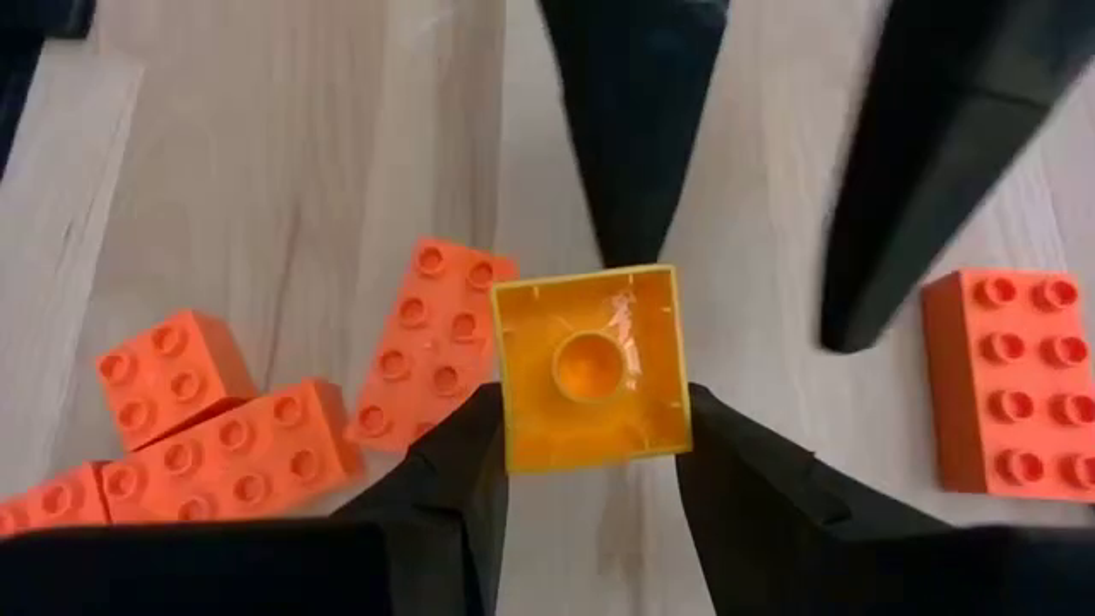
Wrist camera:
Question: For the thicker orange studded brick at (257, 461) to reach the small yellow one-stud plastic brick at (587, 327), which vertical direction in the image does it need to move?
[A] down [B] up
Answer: [B] up

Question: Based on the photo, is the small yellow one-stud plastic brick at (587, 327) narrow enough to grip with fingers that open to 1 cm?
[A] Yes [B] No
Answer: [B] No

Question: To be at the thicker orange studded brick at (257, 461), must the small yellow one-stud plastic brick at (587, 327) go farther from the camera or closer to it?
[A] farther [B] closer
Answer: [A] farther

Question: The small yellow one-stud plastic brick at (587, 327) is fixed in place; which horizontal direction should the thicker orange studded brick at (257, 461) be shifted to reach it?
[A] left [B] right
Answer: [B] right

